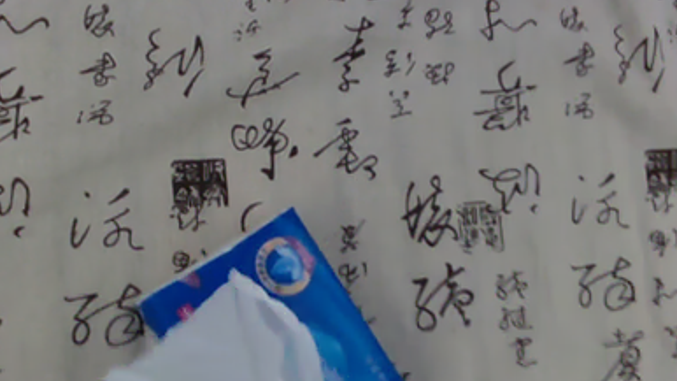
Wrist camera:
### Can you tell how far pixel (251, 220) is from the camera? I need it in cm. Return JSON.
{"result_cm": 44.6}

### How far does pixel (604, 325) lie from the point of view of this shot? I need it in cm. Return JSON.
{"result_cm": 49.7}

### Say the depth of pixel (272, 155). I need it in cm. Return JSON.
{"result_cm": 45.7}

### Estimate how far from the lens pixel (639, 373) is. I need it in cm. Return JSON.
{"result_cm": 49.7}

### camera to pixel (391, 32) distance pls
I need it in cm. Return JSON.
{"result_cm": 49.3}

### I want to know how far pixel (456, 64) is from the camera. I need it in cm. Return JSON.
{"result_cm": 50.5}

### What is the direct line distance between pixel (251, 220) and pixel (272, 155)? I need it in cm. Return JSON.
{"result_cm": 4.0}

